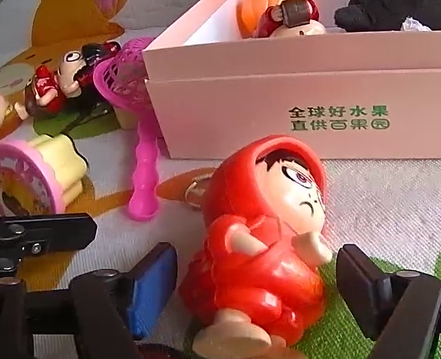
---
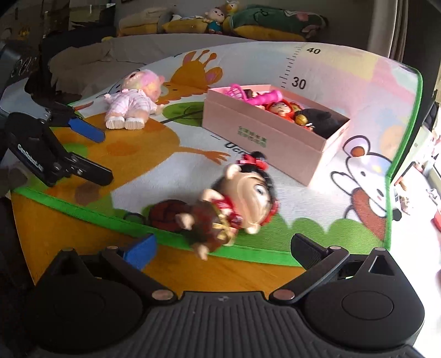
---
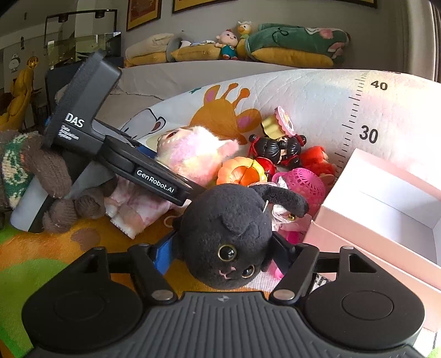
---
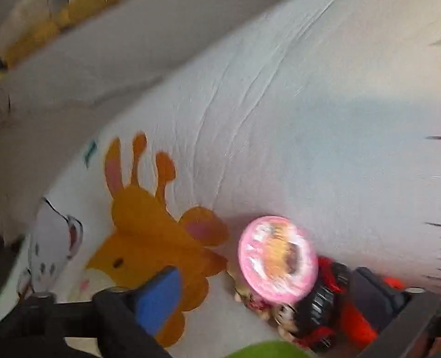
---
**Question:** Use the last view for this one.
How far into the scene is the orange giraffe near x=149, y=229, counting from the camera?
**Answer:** 34.1 cm

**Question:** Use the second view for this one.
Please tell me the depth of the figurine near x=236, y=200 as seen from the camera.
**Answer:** 15.3 cm

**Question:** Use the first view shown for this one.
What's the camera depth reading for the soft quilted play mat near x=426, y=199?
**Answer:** 18.6 cm

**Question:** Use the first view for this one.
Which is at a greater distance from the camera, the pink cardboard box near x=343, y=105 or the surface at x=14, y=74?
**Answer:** the surface at x=14, y=74

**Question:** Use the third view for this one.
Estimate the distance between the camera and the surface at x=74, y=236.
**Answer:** 18.4 cm

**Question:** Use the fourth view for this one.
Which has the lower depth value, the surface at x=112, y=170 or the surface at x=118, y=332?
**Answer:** the surface at x=118, y=332

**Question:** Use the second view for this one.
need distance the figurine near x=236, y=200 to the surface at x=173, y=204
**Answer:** 7.4 cm

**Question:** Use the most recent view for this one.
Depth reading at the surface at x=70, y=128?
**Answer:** 113.4 cm

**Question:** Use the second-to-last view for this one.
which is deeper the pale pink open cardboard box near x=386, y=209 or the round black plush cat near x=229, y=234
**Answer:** the pale pink open cardboard box

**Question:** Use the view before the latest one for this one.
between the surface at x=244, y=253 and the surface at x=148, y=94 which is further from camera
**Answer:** the surface at x=148, y=94

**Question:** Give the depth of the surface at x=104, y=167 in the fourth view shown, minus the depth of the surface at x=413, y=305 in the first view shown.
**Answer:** 28.8 cm

